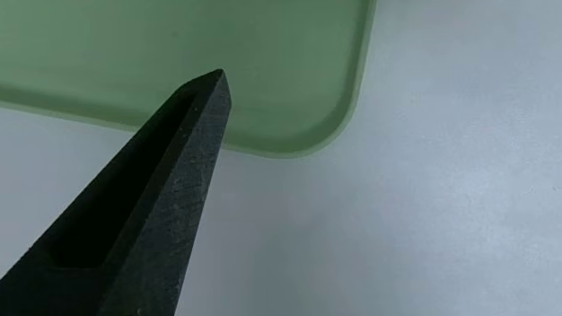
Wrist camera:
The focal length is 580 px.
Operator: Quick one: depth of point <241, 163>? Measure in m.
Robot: 0.287m.
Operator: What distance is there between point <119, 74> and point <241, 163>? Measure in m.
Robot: 0.068m.
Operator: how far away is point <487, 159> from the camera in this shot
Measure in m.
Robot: 0.266m.
